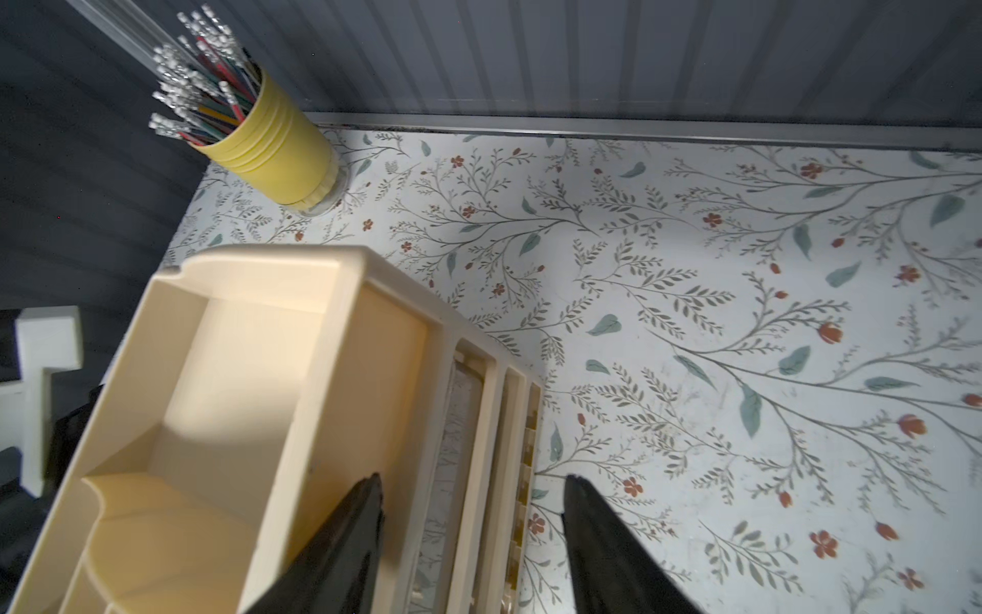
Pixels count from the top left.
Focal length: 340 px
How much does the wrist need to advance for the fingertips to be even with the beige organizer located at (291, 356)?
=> About 7.3cm along the axis.
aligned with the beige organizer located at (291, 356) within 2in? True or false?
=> false
